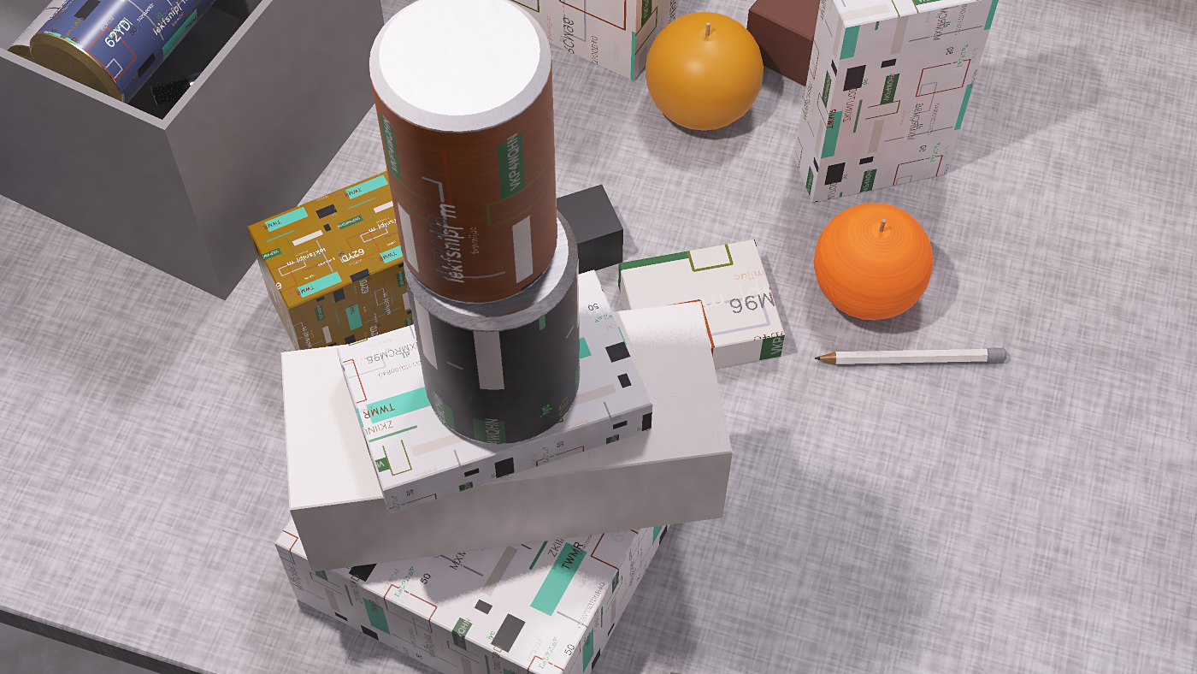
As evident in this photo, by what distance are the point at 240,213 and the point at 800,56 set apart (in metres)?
0.378

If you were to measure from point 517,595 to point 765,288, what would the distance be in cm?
26.6

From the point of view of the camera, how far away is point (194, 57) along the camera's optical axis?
1132mm

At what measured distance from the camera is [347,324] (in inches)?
38.83

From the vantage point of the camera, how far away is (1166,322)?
102.8 cm

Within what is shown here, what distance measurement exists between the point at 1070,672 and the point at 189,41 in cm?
69.9

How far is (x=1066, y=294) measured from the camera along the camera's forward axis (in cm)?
103.9

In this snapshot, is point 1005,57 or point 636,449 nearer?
point 636,449

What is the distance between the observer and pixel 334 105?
1.063 meters

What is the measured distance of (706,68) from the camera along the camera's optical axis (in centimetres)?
104.8

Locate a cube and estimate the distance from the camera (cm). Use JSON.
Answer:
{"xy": [593, 227], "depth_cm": 102.0}

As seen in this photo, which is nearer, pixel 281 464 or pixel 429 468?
pixel 429 468

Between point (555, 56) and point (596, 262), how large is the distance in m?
0.177

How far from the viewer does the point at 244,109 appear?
958mm

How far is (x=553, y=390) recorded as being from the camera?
75.3 centimetres

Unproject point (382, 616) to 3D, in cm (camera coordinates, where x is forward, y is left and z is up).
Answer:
(87.9, 11.4, -14.7)

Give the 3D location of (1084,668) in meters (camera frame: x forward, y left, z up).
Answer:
(0.913, -0.266, -0.181)

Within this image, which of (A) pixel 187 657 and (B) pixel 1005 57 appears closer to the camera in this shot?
(A) pixel 187 657

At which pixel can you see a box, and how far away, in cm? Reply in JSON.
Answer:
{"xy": [721, 293], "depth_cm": 100.6}
